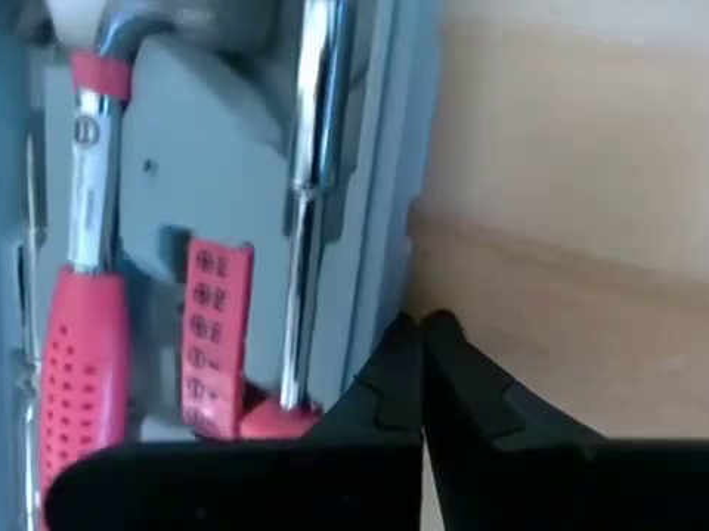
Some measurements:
what depth is the surface at 671,286 at
(in meters) Leave out the unit. 0.087
What distance is the surface at 613,353 from the camera at (meters)? Leave out the unit. 0.094
depth from camera for the surface at 244,103
(in meters) Leave out the unit. 0.090
How far from the camera would you say the surface at 127,214 is (meters)? Leave out the unit. 0.102
How far is the surface at 671,286 to the surface at 613,353 (meters)? Leave out the unit. 0.017
Is the gap between the camera and the surface at 401,142 smaller than 0.044 m? Reply YES or NO. NO
How far would I have to move to get from the surface at 217,384 to the surface at 401,142 in a straight line (meters)? Leave out the unit. 0.060
